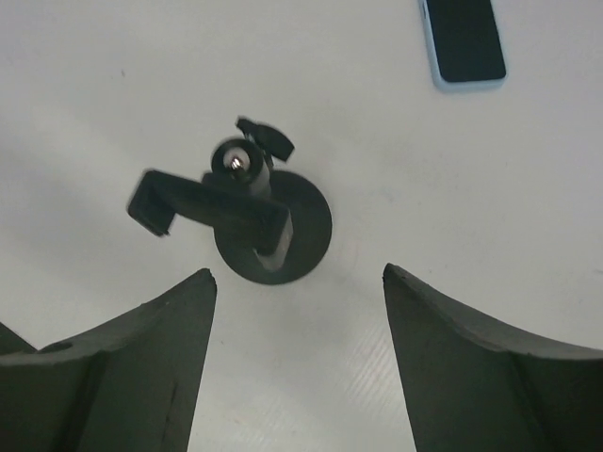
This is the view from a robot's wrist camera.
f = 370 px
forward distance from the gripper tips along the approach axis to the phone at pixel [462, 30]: 0.327 metres
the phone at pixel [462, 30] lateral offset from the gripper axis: 0.170 metres right
